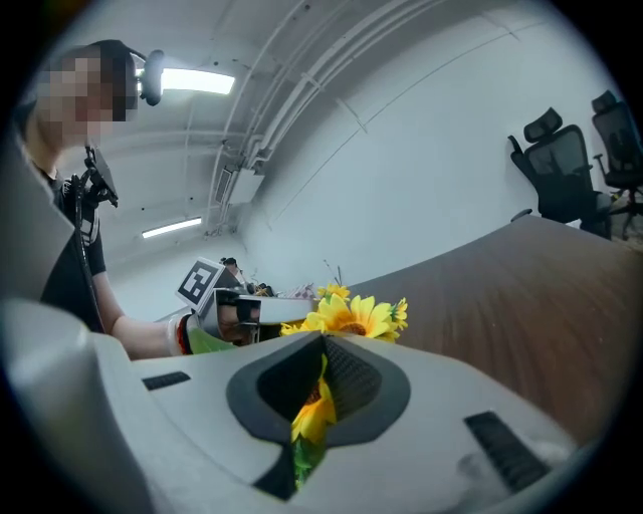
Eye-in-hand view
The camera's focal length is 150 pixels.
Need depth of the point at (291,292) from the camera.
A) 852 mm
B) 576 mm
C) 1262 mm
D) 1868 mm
D
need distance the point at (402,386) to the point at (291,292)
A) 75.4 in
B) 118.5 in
A
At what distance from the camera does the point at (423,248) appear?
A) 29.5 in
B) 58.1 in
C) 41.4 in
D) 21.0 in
B
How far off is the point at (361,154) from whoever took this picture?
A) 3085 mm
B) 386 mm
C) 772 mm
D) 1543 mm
D
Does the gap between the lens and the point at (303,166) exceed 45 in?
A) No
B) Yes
B
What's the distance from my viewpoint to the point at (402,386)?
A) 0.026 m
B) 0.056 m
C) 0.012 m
B
